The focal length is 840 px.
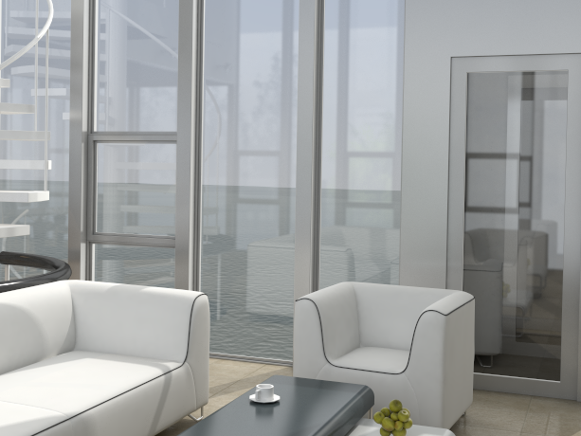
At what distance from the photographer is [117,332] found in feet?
14.8

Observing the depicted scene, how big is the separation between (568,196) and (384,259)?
1243 mm

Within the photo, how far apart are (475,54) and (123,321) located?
2.70m

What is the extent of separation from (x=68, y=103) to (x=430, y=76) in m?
2.82

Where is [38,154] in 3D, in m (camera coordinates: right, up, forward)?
(-1.98, 0.50, 6.55)

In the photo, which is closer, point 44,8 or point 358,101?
point 358,101

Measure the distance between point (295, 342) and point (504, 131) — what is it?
1.94 m

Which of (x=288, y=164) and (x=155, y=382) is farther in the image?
(x=288, y=164)

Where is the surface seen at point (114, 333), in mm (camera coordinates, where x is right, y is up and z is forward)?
(-947, -618, 4525)

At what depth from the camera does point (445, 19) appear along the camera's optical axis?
5307 millimetres

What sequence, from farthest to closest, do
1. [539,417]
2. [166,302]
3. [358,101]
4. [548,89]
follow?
[358,101] → [548,89] → [539,417] → [166,302]

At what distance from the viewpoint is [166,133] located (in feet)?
20.2

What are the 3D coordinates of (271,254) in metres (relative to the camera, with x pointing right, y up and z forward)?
(-0.13, -0.26, 5.92)

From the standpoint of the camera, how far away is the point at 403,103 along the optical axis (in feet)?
18.2

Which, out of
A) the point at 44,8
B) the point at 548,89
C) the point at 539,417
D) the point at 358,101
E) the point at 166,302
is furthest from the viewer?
the point at 44,8

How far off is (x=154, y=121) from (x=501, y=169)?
2530mm

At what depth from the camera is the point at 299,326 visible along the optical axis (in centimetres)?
445

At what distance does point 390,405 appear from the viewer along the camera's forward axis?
11.4 ft

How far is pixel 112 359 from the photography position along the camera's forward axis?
431cm

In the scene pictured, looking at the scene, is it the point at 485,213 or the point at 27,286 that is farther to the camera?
the point at 485,213

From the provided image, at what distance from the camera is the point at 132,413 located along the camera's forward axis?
3842 millimetres

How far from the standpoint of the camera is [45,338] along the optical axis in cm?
434

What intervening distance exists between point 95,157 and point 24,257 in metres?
0.91
